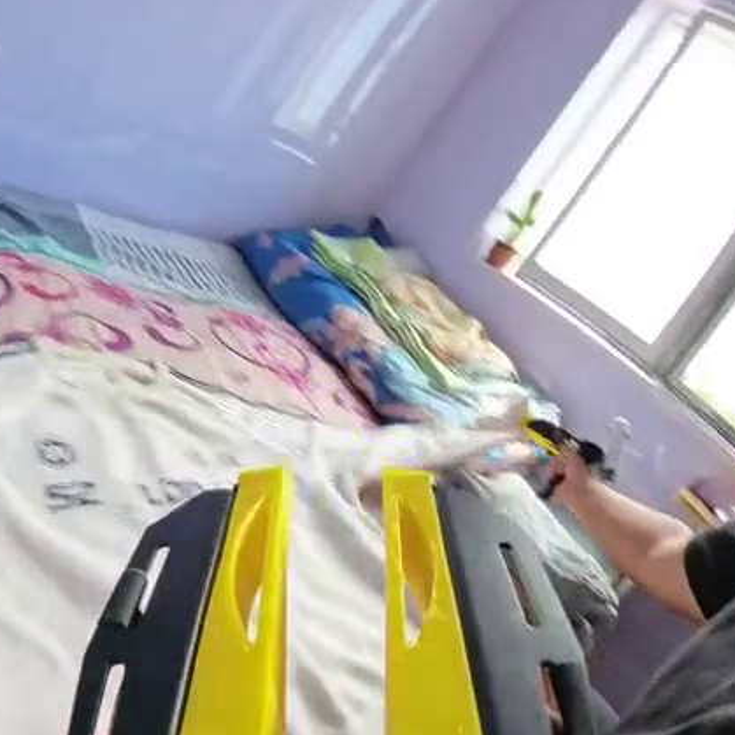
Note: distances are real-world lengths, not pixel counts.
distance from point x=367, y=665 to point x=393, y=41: 7.5 feet
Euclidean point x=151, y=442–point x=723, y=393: 6.8 feet
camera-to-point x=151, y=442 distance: 2.2 feet
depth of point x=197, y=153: 5.7 feet
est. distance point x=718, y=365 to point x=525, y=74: 5.1 feet
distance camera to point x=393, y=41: 6.3 feet
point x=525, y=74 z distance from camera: 6.9 feet
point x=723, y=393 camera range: 5.7 feet
